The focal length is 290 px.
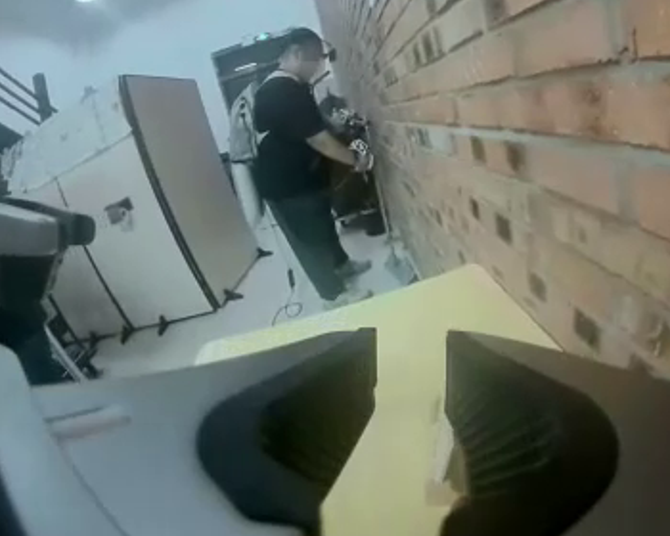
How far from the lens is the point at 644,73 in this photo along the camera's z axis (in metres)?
0.08

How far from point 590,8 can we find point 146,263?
8.728 feet

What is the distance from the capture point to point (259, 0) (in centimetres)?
397.6

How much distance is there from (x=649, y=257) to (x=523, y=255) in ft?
0.70

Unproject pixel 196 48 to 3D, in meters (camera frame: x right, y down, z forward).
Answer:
(-2.874, -3.839, 4.391)

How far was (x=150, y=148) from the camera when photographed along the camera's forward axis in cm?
185.1

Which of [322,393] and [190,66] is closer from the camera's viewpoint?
[322,393]

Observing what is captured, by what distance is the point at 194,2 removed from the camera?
3875mm

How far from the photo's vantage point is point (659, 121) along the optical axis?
0.285ft

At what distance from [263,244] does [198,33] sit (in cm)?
446.0

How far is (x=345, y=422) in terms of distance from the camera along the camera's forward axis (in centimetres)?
9.8

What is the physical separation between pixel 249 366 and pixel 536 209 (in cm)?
32.7

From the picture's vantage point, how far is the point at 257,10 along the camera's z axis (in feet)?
13.38

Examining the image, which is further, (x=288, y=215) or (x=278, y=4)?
(x=278, y=4)

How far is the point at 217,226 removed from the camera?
8.267ft

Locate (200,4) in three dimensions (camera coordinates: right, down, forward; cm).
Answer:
(-285.6, -452.7, 391.2)

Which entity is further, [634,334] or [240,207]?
[240,207]
